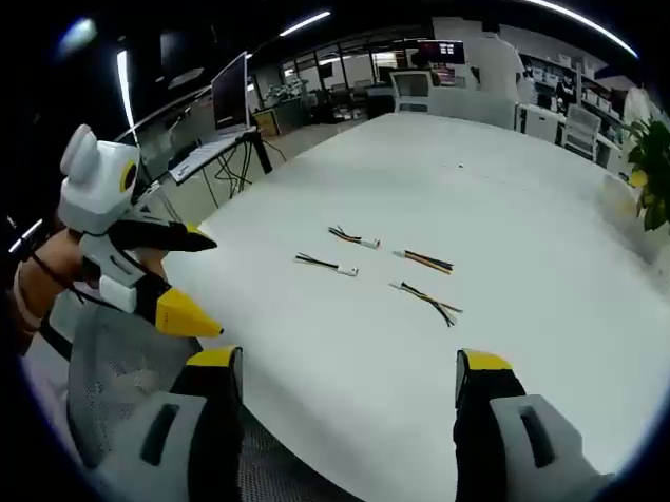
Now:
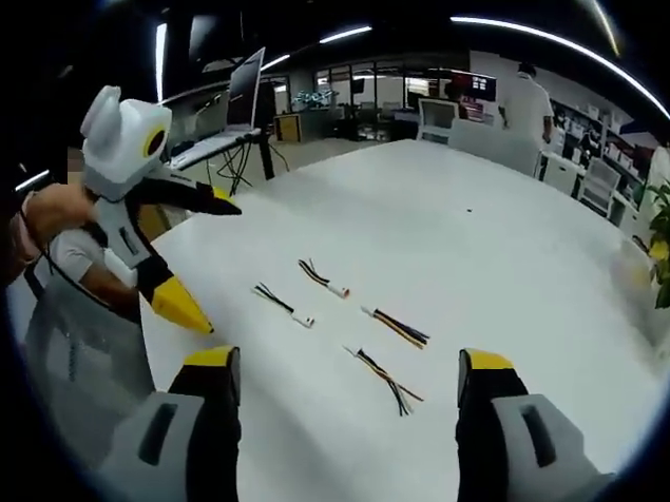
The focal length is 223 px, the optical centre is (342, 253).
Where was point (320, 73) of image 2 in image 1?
[285, 65]
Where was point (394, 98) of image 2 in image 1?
[363, 76]
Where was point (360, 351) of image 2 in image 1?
[403, 284]
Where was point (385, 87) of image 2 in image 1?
[353, 66]
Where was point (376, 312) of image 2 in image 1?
[406, 253]
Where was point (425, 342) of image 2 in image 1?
[451, 269]
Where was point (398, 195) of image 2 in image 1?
[395, 163]
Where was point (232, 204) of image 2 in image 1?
moved
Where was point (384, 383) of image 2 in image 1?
[428, 304]
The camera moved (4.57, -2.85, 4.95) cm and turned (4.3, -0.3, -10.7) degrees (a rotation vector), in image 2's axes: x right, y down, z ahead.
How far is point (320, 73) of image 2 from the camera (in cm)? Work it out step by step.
Match in image 1: (285, 65)
Lens distortion: too large to triangulate
Depth by eye: about 464.6 cm
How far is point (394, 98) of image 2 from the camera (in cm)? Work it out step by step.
Match in image 1: (363, 76)
Lens distortion: too large to triangulate
Depth by eye: about 408.6 cm
